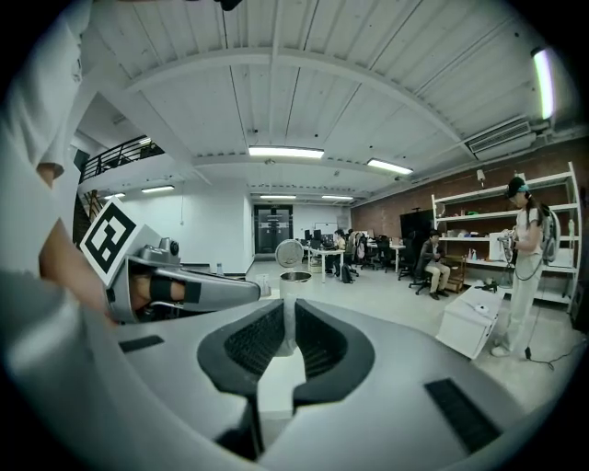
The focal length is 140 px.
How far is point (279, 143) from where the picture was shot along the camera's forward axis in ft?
7.654

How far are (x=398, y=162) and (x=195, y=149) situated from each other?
449.7 centimetres

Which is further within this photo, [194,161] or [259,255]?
[259,255]

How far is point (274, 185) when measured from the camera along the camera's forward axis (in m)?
4.549

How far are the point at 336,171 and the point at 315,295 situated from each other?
10.241 feet

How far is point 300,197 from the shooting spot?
4.880m

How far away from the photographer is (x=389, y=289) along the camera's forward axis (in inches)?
94.84

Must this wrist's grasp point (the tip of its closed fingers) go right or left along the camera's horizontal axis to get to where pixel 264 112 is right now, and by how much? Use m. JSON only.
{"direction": "left", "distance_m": 0.386}

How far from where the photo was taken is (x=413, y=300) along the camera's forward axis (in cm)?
180.1

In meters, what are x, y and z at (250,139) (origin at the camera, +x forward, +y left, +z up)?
(2.134, 0.740, 1.648)

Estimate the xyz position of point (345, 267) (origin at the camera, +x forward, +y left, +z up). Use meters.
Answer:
(3.105, -1.243, -0.818)

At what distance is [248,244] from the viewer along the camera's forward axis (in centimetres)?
438.7

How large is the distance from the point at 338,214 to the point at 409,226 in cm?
255.5

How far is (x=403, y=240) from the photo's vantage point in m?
3.408

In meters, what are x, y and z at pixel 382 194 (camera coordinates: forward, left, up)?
(4.236, -3.097, 1.316)

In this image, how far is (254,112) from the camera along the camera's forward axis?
5.073 feet

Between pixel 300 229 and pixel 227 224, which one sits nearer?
pixel 227 224

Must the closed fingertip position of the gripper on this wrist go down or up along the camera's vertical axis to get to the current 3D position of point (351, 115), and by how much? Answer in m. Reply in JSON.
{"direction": "up", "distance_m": 1.764}

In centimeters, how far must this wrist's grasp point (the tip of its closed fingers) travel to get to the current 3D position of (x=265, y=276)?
84.6

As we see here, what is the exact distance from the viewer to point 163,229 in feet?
10.848

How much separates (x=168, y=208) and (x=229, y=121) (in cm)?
340.0

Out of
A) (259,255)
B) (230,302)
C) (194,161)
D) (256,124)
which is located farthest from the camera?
(259,255)

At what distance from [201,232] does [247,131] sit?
300.0 cm

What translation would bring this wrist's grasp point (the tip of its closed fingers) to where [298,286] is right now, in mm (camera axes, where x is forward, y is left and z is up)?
(369, -28, -139)

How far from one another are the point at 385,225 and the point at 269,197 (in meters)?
4.005

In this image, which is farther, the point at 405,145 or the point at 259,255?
the point at 259,255

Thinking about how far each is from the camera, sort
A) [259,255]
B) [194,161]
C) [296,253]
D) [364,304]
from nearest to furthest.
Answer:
[296,253] → [364,304] → [194,161] → [259,255]
